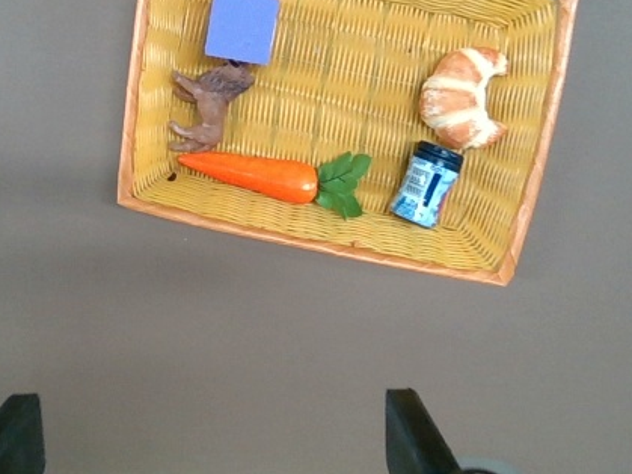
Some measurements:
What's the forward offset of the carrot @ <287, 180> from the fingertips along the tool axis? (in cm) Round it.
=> about 42 cm
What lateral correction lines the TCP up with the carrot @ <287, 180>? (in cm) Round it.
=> right: 5 cm
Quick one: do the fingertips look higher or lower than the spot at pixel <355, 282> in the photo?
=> lower
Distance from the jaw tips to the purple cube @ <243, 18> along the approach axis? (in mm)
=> about 383 mm
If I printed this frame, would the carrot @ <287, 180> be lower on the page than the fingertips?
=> no
